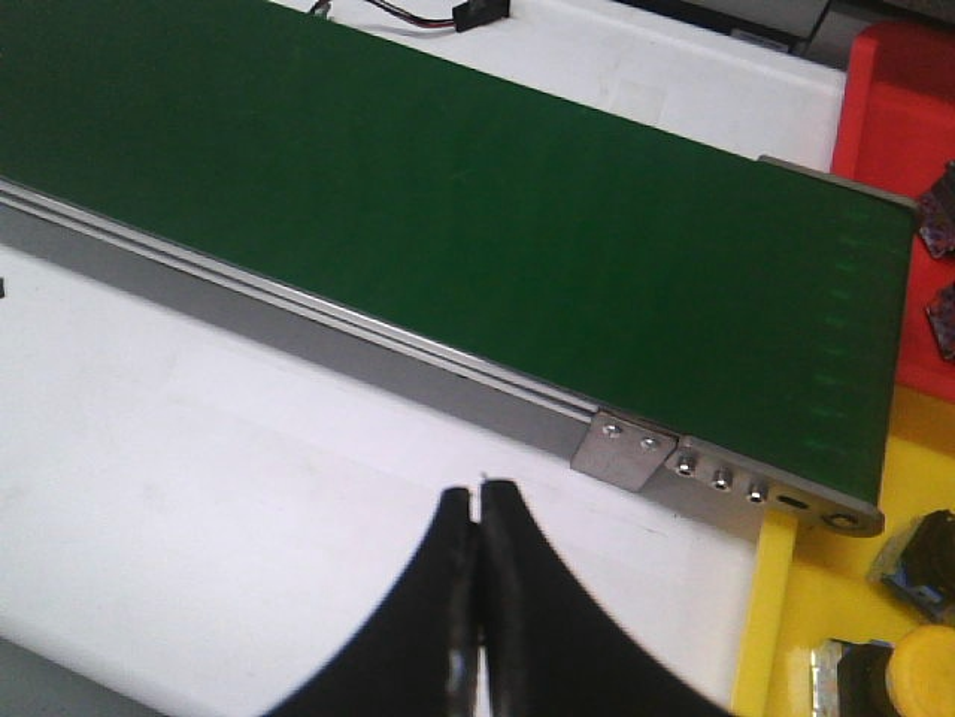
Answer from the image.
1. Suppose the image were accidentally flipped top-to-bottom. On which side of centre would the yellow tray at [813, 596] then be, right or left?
right
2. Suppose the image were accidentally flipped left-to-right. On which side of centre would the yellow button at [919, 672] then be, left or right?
left
